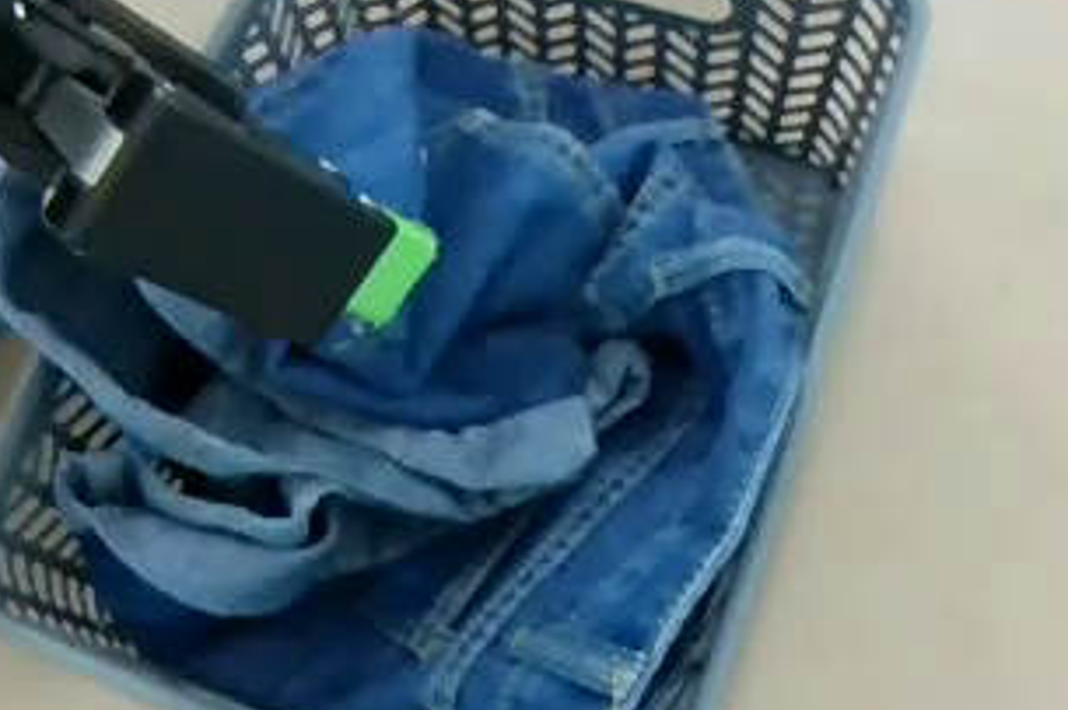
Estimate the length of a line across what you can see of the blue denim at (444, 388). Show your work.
Actual size ≈ 20.6 cm
Edges: (47, 355), (787, 417)
Apparent size = sqrt((787 - 47)^2 + (417 - 355)^2) = 743 px
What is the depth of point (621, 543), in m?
0.376
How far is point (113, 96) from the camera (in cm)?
20.5
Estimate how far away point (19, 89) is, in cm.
20.2
